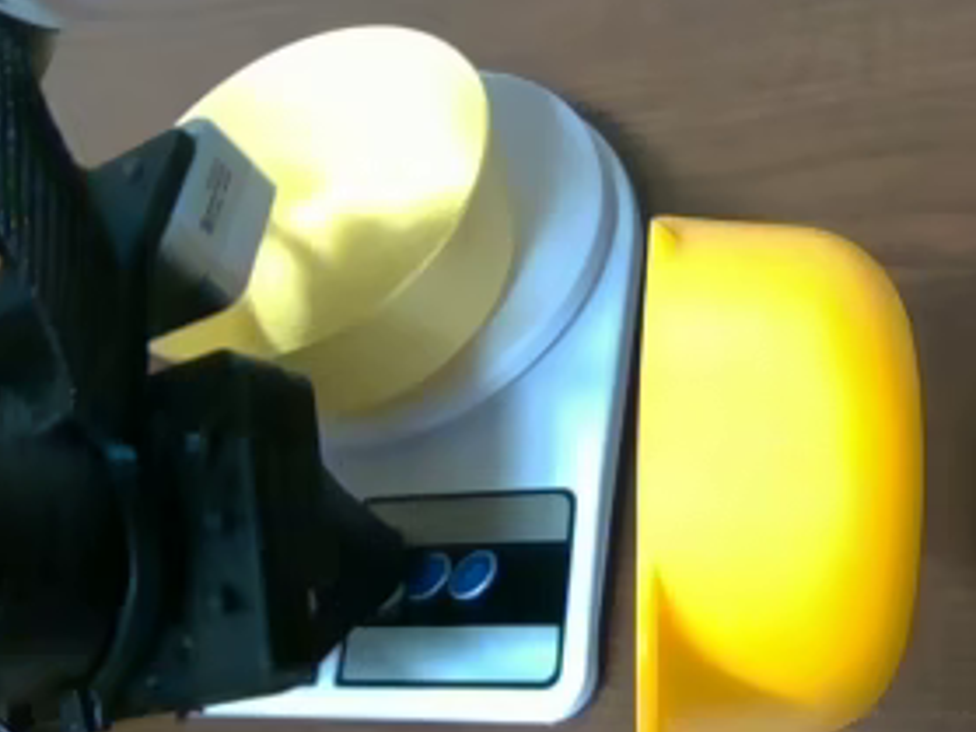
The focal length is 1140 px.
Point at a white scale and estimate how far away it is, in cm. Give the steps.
Pixel: (481, 460)
Edges: (392, 721), (618, 159)
Size in pixels = sqrt((618 - 392)^2 + (721 - 159)^2) = 606 px
True size ≈ 18.6 cm
Depth = focal length * true size / size in pixels = 1140 * 18.6 / 606 = 35.0 cm
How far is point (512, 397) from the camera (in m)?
0.332
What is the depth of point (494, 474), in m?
0.322
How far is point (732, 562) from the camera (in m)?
0.110
